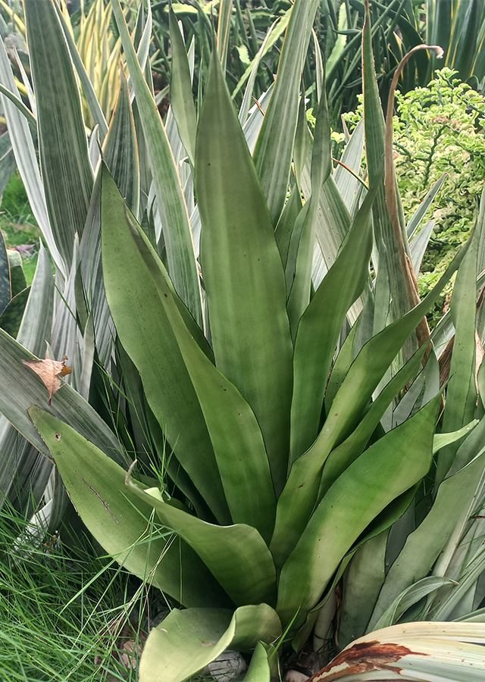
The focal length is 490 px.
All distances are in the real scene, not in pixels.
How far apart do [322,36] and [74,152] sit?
237 centimetres

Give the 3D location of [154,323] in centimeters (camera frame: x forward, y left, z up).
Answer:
(37, 7, 1)

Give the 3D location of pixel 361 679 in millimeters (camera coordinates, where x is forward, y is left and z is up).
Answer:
(304, -73, -208)

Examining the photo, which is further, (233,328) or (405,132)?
(405,132)

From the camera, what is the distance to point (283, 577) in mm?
347

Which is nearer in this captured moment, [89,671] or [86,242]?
[89,671]

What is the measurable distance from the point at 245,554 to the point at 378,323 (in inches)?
7.9

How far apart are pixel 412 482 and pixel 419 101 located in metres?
1.01

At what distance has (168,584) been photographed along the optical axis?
14.1 inches

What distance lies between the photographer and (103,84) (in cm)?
207

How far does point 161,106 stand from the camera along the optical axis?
2.58 m

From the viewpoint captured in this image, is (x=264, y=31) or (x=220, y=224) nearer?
(x=220, y=224)

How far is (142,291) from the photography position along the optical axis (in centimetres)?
37

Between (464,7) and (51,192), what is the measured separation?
6.97 feet

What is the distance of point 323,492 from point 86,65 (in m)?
2.29

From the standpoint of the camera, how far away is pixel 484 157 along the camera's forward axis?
2.98ft

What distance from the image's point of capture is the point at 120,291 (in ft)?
1.20

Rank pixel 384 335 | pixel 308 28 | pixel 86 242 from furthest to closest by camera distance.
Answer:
pixel 86 242, pixel 308 28, pixel 384 335

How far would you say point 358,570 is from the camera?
0.36 m

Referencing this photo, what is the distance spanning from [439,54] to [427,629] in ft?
1.17

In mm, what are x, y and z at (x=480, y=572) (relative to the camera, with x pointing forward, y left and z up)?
(345, -166, -162)

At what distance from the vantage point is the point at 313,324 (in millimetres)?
336

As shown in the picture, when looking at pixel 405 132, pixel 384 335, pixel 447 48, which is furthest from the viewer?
pixel 447 48
